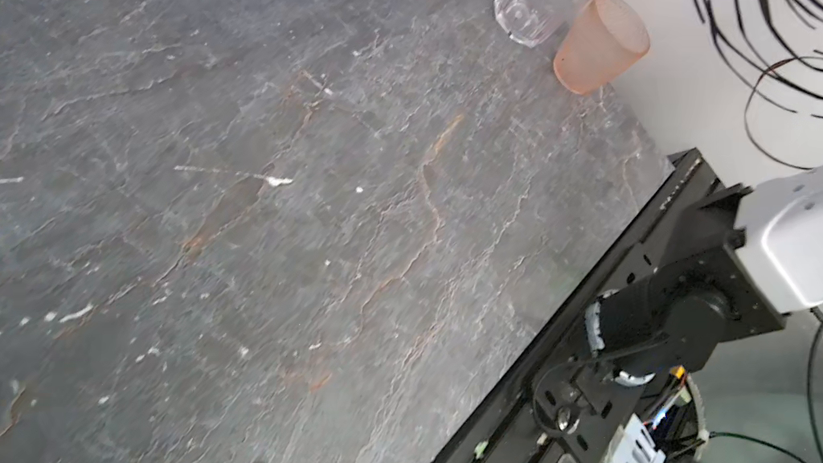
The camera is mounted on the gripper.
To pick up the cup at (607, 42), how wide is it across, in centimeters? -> Something like 6.7 centimeters.
